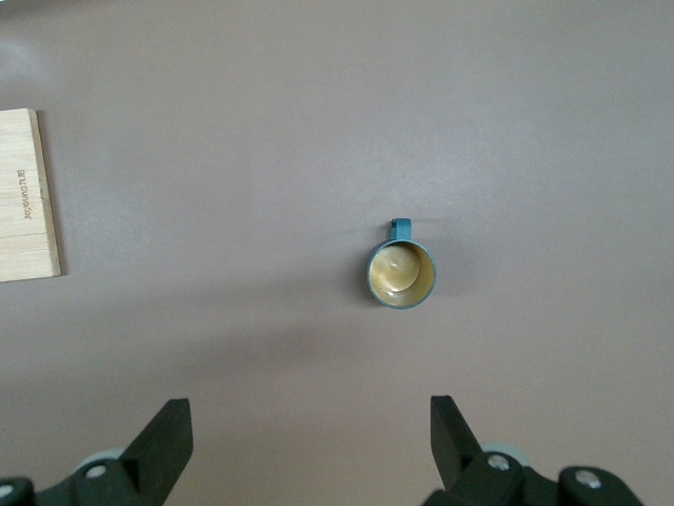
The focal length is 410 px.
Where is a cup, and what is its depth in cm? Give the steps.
Location: (401, 266)
Opposite edges: (382, 243), (418, 302)
Span in the image = √((418 − 382)² + (302 − 243)²) = 69 px
Real span ≈ 9.2 cm
Depth = focal length × real span / span in the image = 410 × 9.2 / 69 = 54.7 cm
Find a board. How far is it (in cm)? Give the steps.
Location: (28, 252)
Opposite edges: (30, 110), (30, 278)
Span in the image = 278 − 110 = 168 px
Real span ≈ 23.8 cm
Depth = focal length × real span / span in the image = 410 × 23.8 / 168 = 58.1 cm
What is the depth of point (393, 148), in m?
0.56
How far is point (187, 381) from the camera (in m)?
0.60
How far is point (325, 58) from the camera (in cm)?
55.4
